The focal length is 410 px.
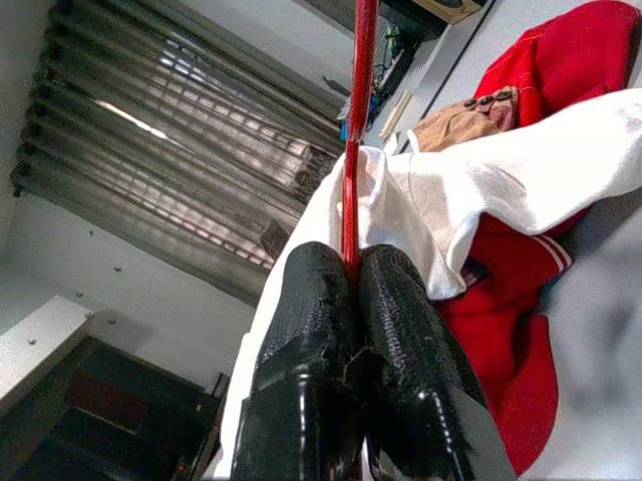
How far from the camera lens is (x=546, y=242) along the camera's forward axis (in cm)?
22.9

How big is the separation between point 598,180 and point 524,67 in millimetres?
181

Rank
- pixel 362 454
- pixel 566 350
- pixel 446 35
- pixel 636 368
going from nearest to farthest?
pixel 362 454 → pixel 636 368 → pixel 566 350 → pixel 446 35

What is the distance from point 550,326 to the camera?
22.1cm

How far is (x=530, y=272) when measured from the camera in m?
0.227

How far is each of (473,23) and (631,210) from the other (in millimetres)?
635

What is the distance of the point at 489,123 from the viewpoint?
29.3cm

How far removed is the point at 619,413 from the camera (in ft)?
0.530

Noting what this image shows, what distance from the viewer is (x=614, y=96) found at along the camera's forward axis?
0.656 ft

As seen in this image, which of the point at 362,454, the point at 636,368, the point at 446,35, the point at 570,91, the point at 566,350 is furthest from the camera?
the point at 446,35

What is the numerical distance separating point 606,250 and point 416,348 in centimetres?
20.2

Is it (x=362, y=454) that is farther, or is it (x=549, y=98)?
(x=549, y=98)

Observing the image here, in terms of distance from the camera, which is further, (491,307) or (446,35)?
(446,35)

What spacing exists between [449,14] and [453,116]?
626mm

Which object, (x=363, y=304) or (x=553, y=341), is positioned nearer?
(x=363, y=304)

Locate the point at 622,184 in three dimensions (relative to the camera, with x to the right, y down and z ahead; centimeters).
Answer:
(13.7, -2.4, 18.1)

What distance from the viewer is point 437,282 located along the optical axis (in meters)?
0.185

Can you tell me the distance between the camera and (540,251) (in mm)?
227

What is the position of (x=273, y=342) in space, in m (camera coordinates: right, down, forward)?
(-0.007, 0.017, 0.065)

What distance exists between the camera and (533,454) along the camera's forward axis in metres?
0.187

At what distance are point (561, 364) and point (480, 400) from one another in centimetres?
17.6

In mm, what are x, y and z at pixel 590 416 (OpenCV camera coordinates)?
(116, 76, 172)

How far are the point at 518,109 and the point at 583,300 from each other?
0.521 ft
